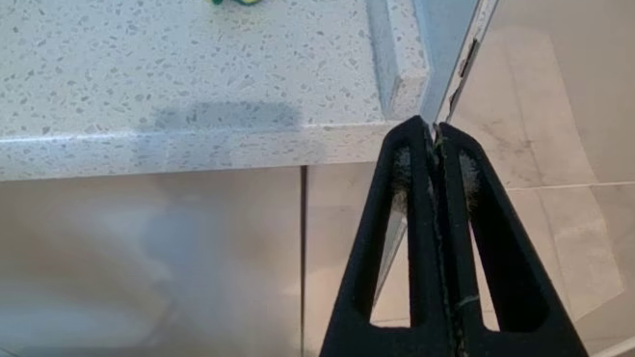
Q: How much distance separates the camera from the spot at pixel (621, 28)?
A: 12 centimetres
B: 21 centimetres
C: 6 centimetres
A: B
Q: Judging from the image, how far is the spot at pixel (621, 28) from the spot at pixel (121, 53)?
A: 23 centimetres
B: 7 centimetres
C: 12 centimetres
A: A
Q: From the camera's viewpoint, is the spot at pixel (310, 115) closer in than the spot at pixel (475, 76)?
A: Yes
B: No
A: B
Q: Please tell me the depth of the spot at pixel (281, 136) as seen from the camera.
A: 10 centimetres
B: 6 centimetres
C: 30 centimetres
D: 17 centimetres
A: C
